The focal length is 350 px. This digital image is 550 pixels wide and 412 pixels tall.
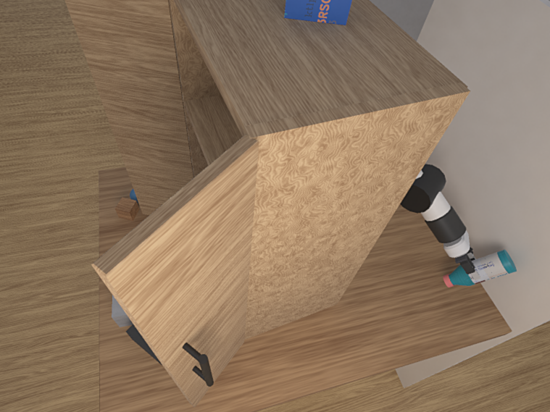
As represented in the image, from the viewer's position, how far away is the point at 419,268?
0.92 metres

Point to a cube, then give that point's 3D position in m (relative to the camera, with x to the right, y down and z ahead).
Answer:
(127,208), at (-0.378, 0.008, 0.896)

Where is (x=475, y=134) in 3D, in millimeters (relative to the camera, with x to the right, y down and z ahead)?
(475, -170, 848)

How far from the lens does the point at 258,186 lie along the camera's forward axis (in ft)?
1.15

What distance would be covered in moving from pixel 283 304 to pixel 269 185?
1.261ft

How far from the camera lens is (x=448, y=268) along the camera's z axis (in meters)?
0.92

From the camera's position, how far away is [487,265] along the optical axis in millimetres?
790

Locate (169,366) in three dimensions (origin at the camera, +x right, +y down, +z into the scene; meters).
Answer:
(-0.124, 0.188, 0.408)

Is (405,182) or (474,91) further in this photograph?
(474,91)

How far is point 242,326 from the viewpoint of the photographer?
25.65 inches

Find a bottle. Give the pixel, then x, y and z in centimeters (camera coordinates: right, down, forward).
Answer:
[483, 268], at (46.6, 14.1, 79.3)

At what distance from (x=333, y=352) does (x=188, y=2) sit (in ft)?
2.30

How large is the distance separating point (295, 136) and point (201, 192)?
0.11 metres

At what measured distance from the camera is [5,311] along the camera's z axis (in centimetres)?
140.1

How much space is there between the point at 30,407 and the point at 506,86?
67.62 inches

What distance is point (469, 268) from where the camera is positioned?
77.5 centimetres

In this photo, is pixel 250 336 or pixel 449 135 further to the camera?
pixel 449 135

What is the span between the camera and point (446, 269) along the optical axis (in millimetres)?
921

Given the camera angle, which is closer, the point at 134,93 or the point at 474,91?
the point at 134,93
